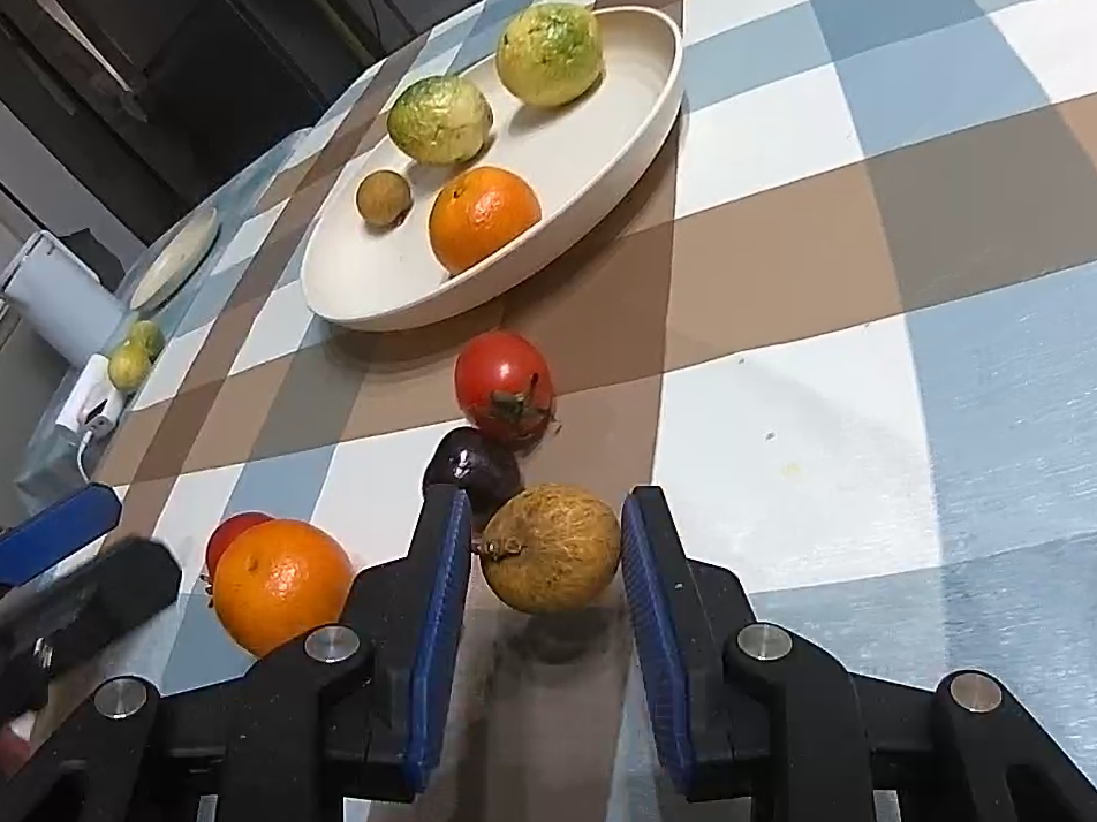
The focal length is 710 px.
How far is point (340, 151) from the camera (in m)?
0.519
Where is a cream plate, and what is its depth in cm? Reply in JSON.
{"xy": [582, 152], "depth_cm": 28.8}
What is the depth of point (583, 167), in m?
0.279
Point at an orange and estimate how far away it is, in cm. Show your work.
Position in the image: (486, 210)
Edges: (431, 243), (524, 181)
Size in the image = √((524 - 431)² + (243 - 181)²) = 112 px
Real size ≈ 3.9 cm
Distance from the camera = focal length · real size / size in the image = 710 · 3.9 / 112 = 24.7 cm
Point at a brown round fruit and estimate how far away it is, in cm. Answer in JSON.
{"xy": [384, 193], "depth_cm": 33.3}
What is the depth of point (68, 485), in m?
0.879
